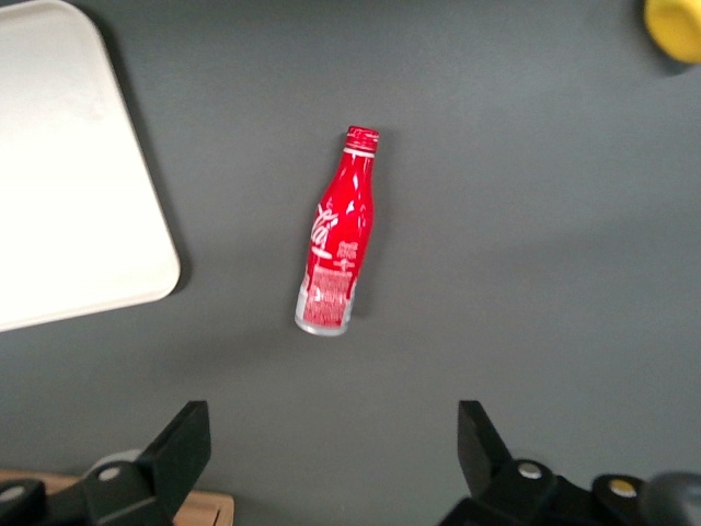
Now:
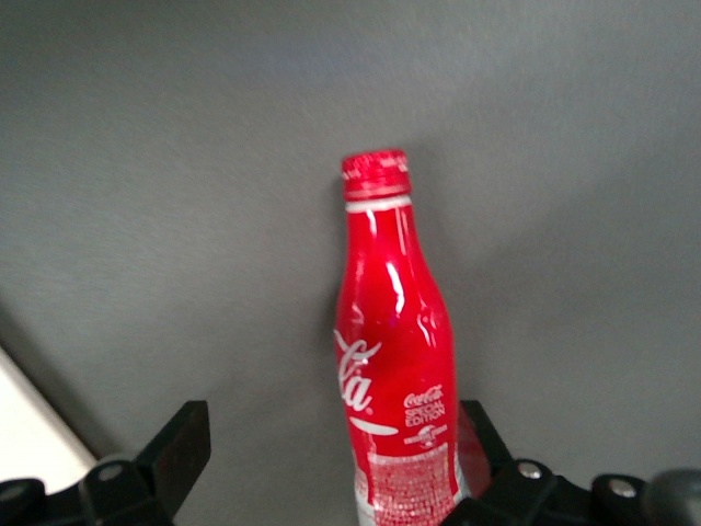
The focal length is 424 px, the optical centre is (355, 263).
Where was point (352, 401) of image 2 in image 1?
[315, 239]
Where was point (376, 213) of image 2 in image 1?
[356, 156]
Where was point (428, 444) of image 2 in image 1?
[343, 269]
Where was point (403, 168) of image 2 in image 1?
[375, 140]
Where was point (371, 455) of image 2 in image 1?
[316, 266]
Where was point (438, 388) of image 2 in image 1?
[356, 244]
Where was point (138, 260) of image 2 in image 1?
[229, 137]
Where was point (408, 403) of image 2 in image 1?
[340, 245]
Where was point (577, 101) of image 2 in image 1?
[472, 138]
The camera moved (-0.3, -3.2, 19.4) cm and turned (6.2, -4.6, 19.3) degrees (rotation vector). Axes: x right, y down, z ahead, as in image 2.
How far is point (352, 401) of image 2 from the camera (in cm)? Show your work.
Match in image 1: (315, 239)
Lens distortion: small
With the camera's turn undone = (315, 239) rotated by (-6.2, 4.6, -19.3) degrees = (351, 293)
Disparity in y = 293 - 401 = -108 px
Pixels from centre = 293 - 263 = 30 px
Depth = (focal length × move down - pixels from centre × move ahead) / disparity = (424 × (-3.2) - 30 × 19.4) / (-108) = (-1356.8 - 582) / (-108) = -1938.8 / (-108) = 18.0 cm
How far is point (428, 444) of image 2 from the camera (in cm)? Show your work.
Match in image 1: (343, 269)
Lens distortion: small
With the camera's turn undone = (343, 269) rotated by (-6.2, 4.6, -19.3) degrees = (387, 312)
Disparity in y = 312 - 444 = -132 px
Pixels from centre = 312 - 263 = 49 px
Depth = (focal length × move down - pixels from centre × move ahead) / disparity = (424 × (-3.2) - 49 × 19.4) / (-132) = (-1356.8 - 950.6) / (-132) = -2307.4 / (-132) = 17.5 cm
